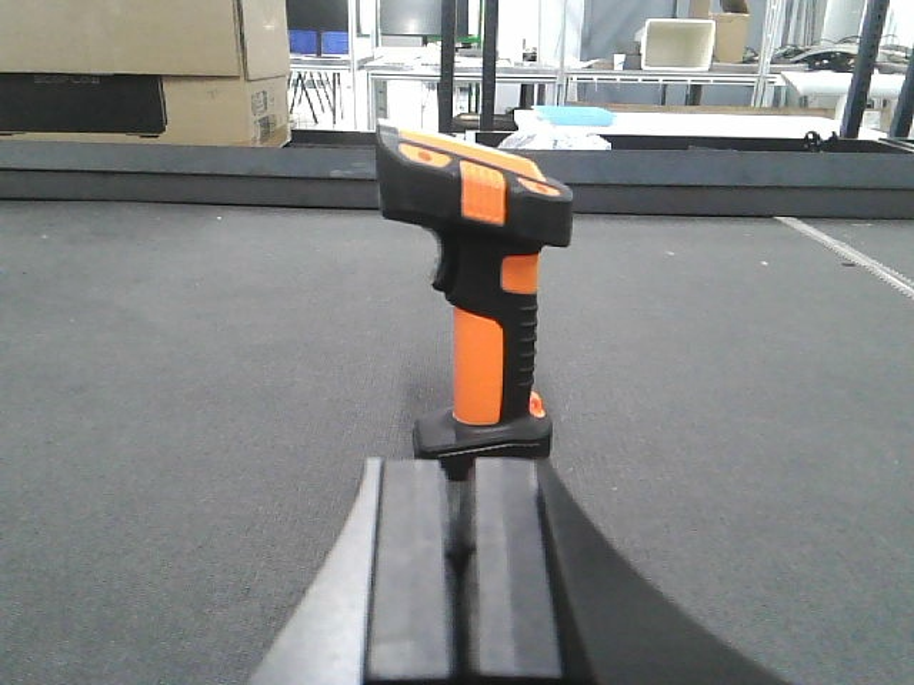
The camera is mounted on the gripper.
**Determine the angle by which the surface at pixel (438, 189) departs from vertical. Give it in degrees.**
Approx. 1°

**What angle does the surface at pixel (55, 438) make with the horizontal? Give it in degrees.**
Approx. 0°

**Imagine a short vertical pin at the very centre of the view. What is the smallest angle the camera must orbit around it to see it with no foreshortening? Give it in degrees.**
Approx. 25°

